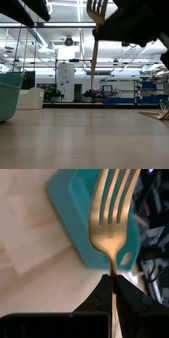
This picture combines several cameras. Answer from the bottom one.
From the camera's point of view, how much farther is the teal tray near (74, 218) than the gold fork near (112, 211)? Give it in m. Reply in plain English.
=> Looks like 0.133 m.
Where along the depth axis is the spot at pixel (120, 286), counting from the camera? Give it in m. Reply in plain English.
=> It's about 0.084 m away.
I want the one farther from the camera, the spot at pixel (41, 233) or the spot at pixel (8, 289). Reply in plain English.
=> The spot at pixel (41, 233), by depth.
I'd like the distance from the camera to the spot at pixel (24, 271). Give it in m. Reply in plain English.
=> It's about 0.193 m away.
